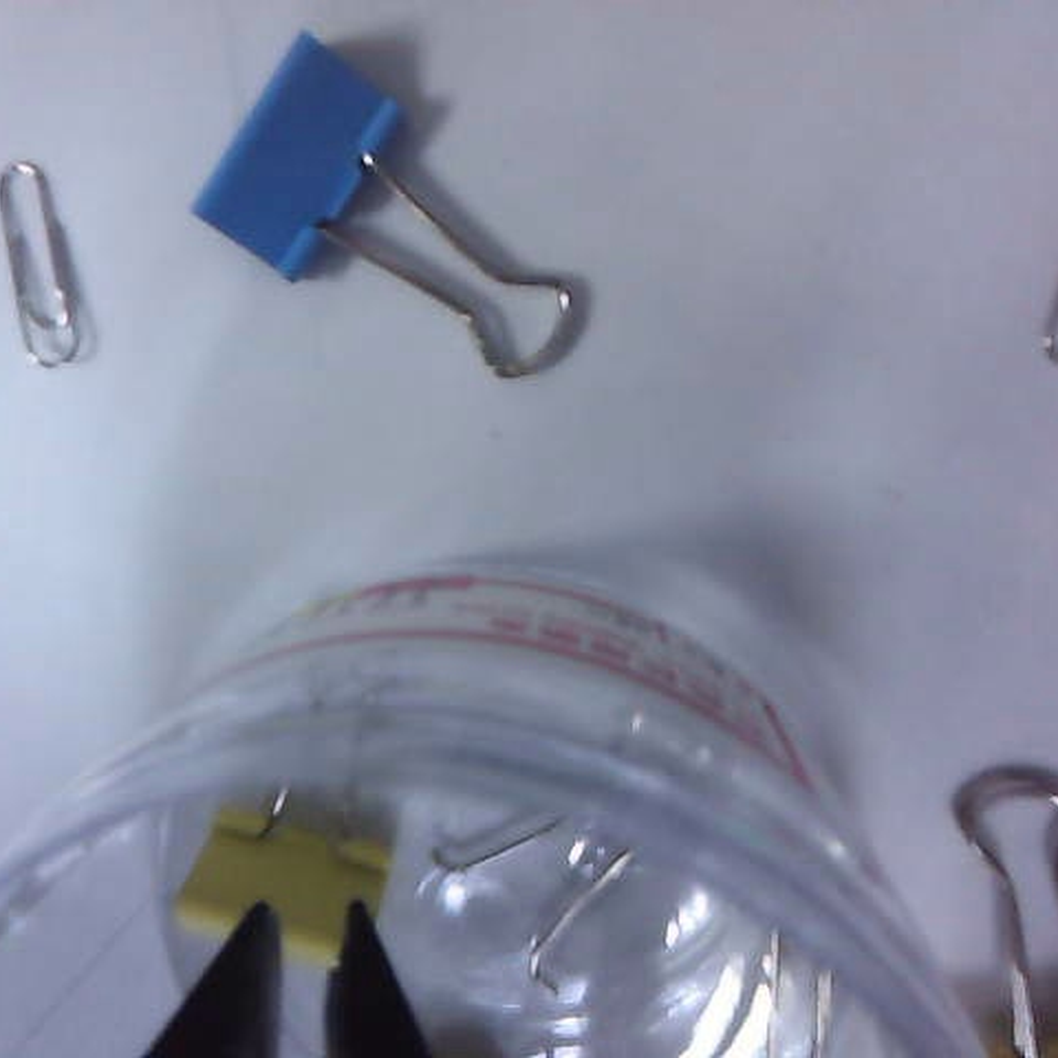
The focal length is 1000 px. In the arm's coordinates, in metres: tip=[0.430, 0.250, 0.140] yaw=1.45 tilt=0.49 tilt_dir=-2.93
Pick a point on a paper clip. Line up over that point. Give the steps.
Paper clip: pixel (47, 309)
Where the gripper would land: (402, 768)
Error right in the picture ≈ -0.052 m
Error up in the picture ≈ 0.063 m
Picture right, in the arm's axes = (cos(yaw), sin(yaw)) = (cos(1.45), sin(1.45)) = (0.121, 0.993)
Picture up, in the arm's axes = (-sin(yaw), cos(yaw)) = (-0.993, 0.121)
Move = error right × picture right + error up × picture up = -0.052 × (0.121, 0.993) + 0.063 × (-0.993, 0.121) = (-0.069, -0.044) m
Goal = tip + move = (0.430, 0.250) + (-0.069, -0.044) = (0.361, 0.206) m
Distance to move = √((-0.069)² + (-0.044)²) = 0.082 m
Lined up to begin with (within 0.02 m)? 0.082 ≥ 0.02, so no
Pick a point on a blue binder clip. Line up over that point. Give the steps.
Blue binder clip: pixel (316, 133)
Where the gripper would land: (402, 768)
Error right in the picture ≈ -0.011 m
Error up in the picture ≈ 0.083 m
Picture right, in the arm's axes = (cos(yaw), sin(yaw)) = (cos(1.45), sin(1.45)) = (0.121, 0.993)
Picture up, in the arm's axes = (-sin(yaw), cos(yaw)) = (-0.993, 0.121)
Move = error right × picture right + error up × picture up = -0.011 × (0.121, 0.993) + 0.083 × (-0.993, 0.121) = (-0.084, -0.001) m
Goal = tip + move = (0.430, 0.250) + (-0.084, -0.001) = (0.346, 0.249) m
Distance to move = √((-0.084)² + (-0.001)²) = 0.084 m
Lined up to begin with (within 0.02 m)? 0.084 ≥ 0.02, so no
